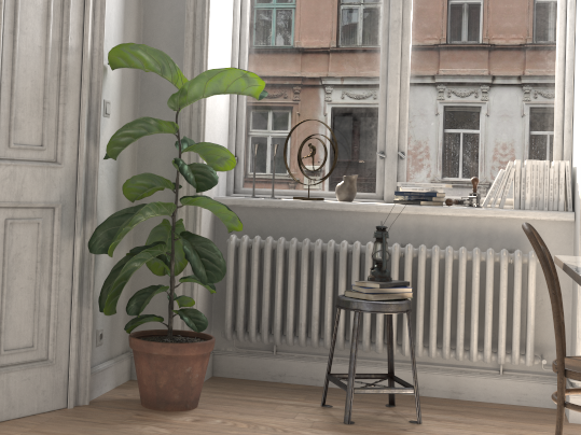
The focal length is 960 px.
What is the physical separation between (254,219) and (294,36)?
104 centimetres

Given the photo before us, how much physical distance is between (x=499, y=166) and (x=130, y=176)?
1.90 meters

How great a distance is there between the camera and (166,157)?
483 cm

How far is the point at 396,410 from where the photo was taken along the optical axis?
4518mm

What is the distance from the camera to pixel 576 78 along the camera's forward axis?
4814 mm

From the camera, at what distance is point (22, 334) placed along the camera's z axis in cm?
399

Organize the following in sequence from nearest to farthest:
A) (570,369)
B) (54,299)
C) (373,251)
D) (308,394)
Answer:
(570,369)
(54,299)
(373,251)
(308,394)

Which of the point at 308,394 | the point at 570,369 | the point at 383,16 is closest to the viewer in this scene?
the point at 570,369

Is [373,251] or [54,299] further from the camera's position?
[373,251]

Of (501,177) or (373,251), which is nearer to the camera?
(373,251)

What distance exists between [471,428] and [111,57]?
2280 mm

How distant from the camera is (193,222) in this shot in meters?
4.80

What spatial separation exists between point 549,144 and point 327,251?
1269 mm

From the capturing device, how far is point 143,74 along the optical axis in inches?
191

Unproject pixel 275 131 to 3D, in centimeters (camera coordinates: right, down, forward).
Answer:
(-8, -47, 524)

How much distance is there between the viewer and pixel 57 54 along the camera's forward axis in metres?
4.05

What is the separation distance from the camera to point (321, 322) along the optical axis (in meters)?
4.98

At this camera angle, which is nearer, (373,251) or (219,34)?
(373,251)

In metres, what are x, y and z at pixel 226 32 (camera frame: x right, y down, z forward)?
(-0.34, -1.00, 5.11)

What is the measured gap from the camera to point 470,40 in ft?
16.5

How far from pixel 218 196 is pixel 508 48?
169cm

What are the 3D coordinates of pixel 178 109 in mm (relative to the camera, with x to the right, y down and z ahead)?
(-510, -493, 4313)

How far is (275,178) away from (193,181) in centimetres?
122
